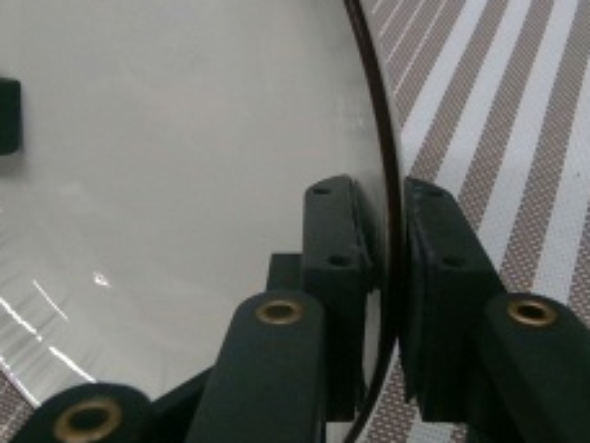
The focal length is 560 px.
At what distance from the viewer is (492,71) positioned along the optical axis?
9.96 inches

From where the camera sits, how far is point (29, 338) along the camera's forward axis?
0.604ft

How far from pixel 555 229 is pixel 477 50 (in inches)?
4.49

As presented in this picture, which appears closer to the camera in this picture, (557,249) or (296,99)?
(296,99)

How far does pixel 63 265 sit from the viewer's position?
0.183m

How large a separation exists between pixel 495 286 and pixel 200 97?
8.5cm

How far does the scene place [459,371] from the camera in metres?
0.077

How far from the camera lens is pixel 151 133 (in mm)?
152

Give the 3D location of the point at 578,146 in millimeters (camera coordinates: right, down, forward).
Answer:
(110, -29, 211)

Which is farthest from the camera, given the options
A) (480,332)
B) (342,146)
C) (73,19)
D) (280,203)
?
(73,19)

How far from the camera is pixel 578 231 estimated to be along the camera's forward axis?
0.611ft

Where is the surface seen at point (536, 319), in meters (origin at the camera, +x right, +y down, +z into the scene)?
(0.029, 0.012, 0.067)

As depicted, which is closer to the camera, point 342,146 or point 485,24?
point 342,146

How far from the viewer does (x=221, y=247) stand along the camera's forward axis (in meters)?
0.146

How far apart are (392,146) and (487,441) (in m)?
0.042

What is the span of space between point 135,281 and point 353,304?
111 millimetres

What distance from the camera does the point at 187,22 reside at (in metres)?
0.125

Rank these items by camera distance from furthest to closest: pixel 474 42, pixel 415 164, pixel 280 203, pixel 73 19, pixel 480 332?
pixel 474 42 > pixel 415 164 > pixel 73 19 > pixel 280 203 > pixel 480 332

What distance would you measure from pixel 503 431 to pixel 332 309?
2.6cm

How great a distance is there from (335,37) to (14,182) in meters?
0.129

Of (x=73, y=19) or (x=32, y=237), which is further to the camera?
(x=32, y=237)

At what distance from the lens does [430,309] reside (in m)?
0.075

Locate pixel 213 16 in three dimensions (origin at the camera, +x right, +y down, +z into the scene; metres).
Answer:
(-0.017, -0.043, 0.118)
